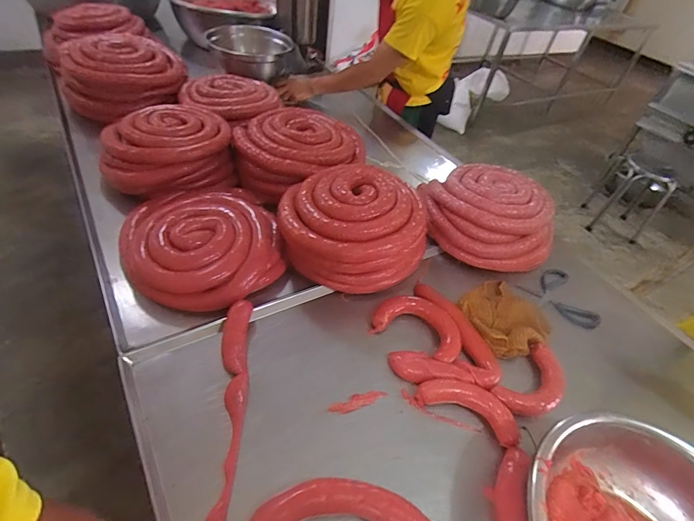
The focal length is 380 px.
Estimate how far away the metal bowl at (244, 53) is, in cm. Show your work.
Edges: (205, 32), (292, 52)
True span ≈ 35.1 cm
Span in the image = sqrt((292 - 205)^2 + (52 - 32)^2) = 89 px
Depth = focal length * true span / span in the image = 380 * 35.1 / 89 = 149.9 cm
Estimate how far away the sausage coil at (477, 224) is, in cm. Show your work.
Edges: (427, 212), (555, 212)
True span ≈ 32.7 cm
Span in the image = 555 - 427 = 128 px
Depth = focal length * true span / span in the image = 380 * 32.7 / 128 = 97.1 cm
